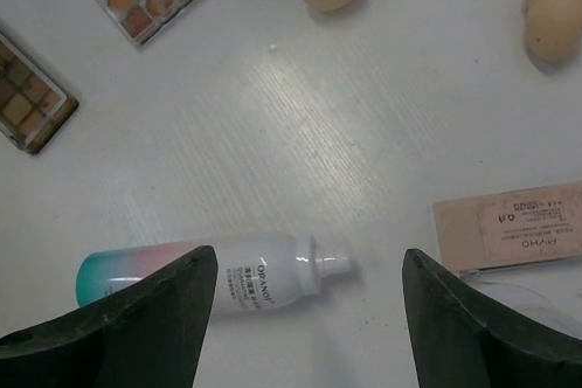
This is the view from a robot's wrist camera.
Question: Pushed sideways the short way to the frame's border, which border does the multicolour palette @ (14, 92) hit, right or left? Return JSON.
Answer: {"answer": "left"}

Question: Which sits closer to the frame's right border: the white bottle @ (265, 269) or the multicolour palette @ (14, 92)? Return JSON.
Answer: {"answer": "the white bottle"}

